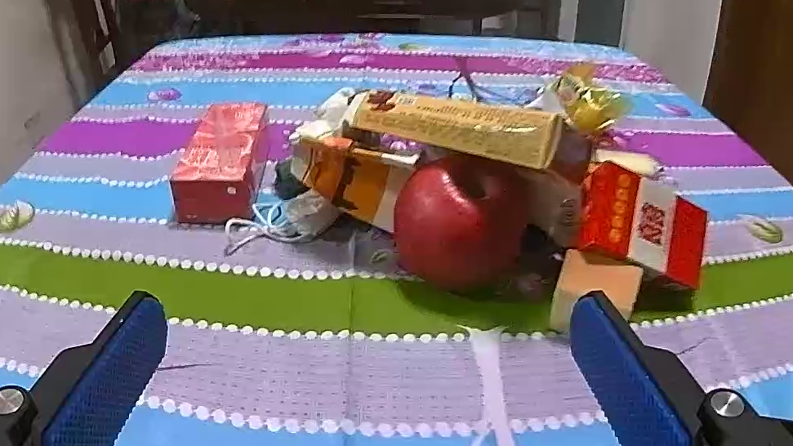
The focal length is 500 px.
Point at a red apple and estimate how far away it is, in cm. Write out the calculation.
Pixel: (460, 213)
Opposite edges: (395, 206), (521, 237)
Span in pixels = √((521 − 395)² + (237 − 206)²) = 130 px
Actual span ≈ 7.5 cm
Depth = focal length × actual span ÷ span in pixels = 500 × 7.5 ÷ 130 = 28.8 cm
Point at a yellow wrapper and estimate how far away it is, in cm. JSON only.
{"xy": [496, 131], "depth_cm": 25.1}
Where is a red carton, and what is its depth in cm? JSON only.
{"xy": [215, 180], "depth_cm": 32.7}
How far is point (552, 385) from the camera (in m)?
0.22
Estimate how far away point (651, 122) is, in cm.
49.1
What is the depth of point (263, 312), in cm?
26.9
